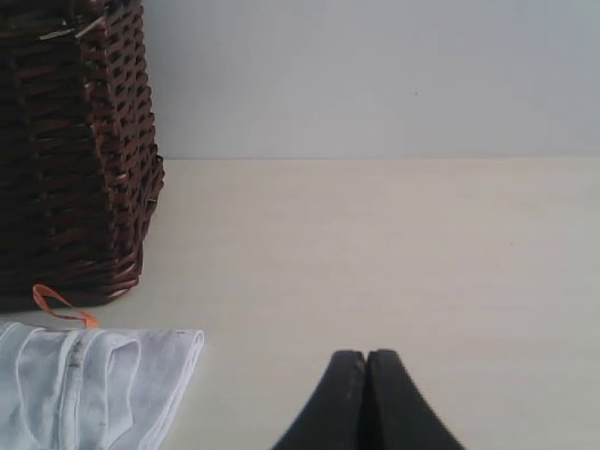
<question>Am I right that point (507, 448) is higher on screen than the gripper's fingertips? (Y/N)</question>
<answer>N.</answer>
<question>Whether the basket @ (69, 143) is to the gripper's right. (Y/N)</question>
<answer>N.</answer>
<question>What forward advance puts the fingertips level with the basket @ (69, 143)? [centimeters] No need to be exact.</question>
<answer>27 centimeters.</answer>
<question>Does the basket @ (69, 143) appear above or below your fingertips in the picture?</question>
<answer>Above.</answer>
